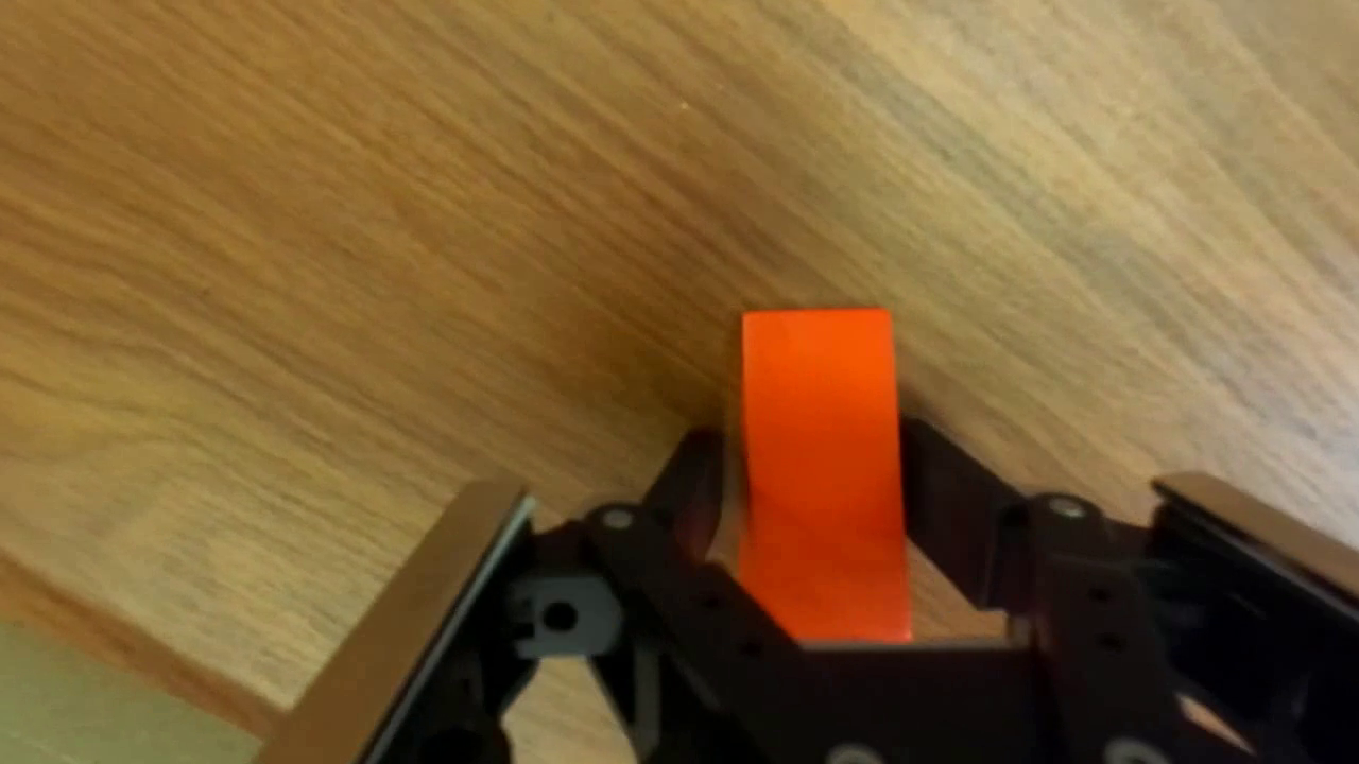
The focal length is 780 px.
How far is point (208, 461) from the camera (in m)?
0.158
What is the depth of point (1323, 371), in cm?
16.6
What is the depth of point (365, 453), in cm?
16.0
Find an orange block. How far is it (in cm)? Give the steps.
Pixel: (824, 424)
Edges: (746, 479), (900, 474)
Size in pixels = √((900 − 746)² + (479 − 474)²) = 154 px
Physical size ≈ 3.0 cm
Distance = focal length × physical size ÷ size in pixels = 780 × 3.0 ÷ 154 = 15.2 cm
